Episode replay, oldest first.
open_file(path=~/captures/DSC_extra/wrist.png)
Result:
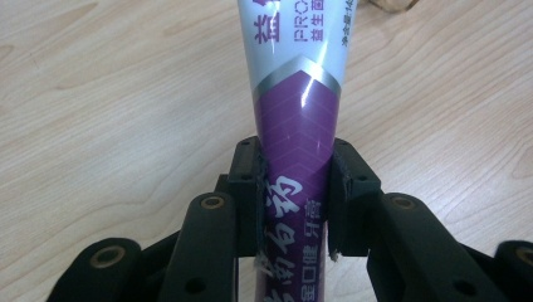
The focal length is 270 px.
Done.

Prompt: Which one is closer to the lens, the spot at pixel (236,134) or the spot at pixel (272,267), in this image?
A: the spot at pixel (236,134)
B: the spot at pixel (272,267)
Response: B

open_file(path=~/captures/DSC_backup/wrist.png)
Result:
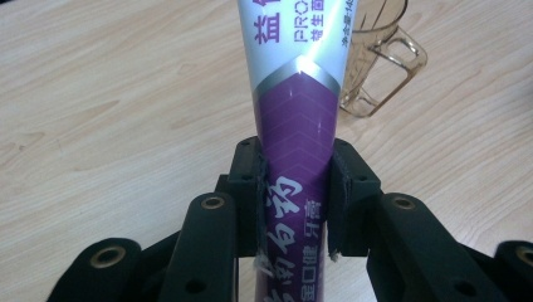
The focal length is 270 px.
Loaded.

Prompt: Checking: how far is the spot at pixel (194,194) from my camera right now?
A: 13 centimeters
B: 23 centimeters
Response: B

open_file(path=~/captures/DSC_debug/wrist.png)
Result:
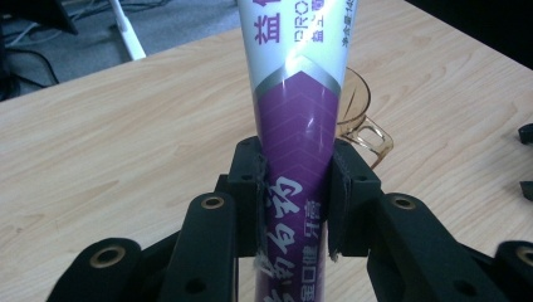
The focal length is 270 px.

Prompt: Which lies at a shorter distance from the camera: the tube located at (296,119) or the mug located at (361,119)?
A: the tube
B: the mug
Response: A

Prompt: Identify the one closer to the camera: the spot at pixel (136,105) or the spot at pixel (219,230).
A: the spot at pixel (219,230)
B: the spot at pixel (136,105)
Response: A

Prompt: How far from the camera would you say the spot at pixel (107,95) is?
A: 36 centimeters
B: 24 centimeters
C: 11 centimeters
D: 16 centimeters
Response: A

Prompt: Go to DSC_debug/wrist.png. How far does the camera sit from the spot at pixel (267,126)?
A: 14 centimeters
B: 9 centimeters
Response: B

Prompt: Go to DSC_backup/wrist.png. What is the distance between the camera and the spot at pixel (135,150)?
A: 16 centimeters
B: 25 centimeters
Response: B

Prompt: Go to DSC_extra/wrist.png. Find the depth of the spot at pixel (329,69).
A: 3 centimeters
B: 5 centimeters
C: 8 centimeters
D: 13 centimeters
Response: C

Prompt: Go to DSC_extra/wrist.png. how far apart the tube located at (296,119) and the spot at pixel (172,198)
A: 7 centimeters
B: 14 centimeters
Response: B

